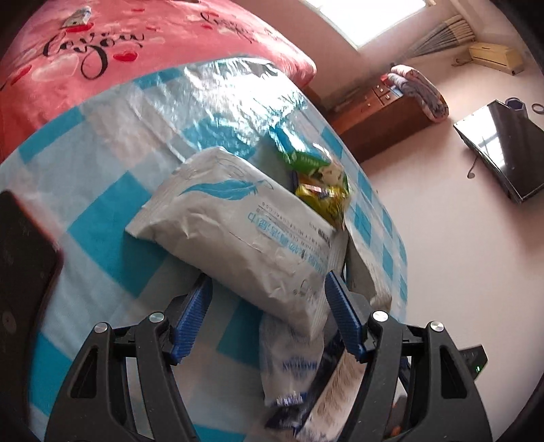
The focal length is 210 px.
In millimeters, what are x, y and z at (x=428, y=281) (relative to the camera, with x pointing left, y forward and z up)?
(-586, 579, -219)

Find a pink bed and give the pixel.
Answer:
(102,51)

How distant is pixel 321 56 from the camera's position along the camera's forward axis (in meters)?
1.81

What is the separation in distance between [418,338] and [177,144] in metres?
0.19

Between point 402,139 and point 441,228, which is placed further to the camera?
point 402,139

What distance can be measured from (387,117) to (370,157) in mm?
382

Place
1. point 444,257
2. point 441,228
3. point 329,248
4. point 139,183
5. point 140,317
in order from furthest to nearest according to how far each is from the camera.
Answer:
1. point 441,228
2. point 444,257
3. point 329,248
4. point 139,183
5. point 140,317

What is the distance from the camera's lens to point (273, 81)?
287 millimetres

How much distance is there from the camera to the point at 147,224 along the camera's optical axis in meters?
0.10

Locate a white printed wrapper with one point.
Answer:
[289, 364]

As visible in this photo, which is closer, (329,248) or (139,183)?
(139,183)

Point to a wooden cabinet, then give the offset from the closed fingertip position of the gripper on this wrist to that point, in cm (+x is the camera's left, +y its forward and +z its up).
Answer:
[384, 116], offset (-84.6, 107.7, 80.9)

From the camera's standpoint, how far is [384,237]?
0.37 metres

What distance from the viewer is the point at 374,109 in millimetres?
1264

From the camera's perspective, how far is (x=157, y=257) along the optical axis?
0.11 meters

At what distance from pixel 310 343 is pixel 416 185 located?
114.8 cm

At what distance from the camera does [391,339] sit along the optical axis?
0.06m

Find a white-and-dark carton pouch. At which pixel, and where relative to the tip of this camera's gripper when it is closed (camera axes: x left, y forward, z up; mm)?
(335, 391), offset (-57, -2, -110)

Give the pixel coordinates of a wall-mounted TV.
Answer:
(503, 146)

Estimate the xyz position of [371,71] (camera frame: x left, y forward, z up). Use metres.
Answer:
(-1.185, 1.721, 1.739)

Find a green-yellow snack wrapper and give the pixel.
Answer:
(318, 186)

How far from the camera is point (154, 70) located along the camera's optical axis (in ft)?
0.87

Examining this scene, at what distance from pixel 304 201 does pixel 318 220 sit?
1.24 inches
